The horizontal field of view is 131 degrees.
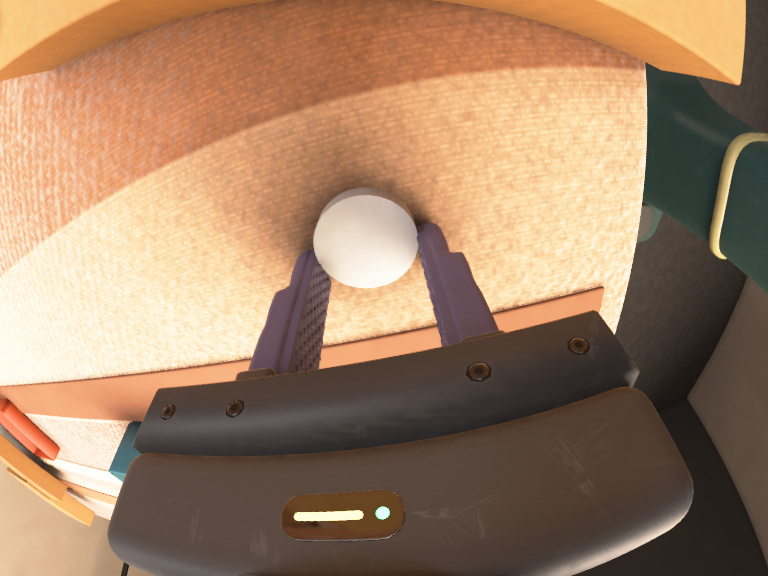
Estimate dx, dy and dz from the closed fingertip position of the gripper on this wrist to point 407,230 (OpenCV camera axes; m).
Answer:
(0.015, -0.009, -0.016)

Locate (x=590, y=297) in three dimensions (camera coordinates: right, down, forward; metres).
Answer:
(0.120, 0.006, 0.170)

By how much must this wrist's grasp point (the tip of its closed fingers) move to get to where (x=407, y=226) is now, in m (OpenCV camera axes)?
(0.015, -0.010, -0.017)

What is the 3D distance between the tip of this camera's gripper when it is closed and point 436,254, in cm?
4.1

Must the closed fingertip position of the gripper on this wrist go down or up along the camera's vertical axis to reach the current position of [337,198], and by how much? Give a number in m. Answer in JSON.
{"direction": "up", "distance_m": 0.022}

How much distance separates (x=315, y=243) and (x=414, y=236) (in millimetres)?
41

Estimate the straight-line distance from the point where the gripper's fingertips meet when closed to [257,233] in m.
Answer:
0.054

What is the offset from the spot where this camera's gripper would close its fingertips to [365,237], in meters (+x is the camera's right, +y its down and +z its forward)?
(-0.002, -0.006, -0.014)

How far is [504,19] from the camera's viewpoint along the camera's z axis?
9.4cm

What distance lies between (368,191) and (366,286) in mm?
43

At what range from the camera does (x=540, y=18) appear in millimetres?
88

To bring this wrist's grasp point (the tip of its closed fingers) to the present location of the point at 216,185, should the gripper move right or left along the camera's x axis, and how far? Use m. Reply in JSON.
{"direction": "left", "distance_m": 0.068}

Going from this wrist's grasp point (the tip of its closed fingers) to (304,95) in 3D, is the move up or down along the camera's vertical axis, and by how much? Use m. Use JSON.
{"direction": "up", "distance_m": 0.059}

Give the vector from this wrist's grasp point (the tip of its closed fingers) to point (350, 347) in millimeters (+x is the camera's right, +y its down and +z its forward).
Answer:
(-13, 48, 31)

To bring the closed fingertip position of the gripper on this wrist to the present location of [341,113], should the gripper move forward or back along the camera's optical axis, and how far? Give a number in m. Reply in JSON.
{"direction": "back", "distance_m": 0.035}

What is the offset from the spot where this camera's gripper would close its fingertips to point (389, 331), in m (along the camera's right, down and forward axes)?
(0.009, 0.038, 0.029)

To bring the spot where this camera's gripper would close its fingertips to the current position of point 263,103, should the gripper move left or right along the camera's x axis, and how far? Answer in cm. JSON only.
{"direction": "left", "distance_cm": 4.2}

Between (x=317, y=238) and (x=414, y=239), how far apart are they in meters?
0.040

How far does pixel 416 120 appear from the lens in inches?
4.71

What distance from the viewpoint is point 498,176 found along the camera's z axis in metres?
0.133
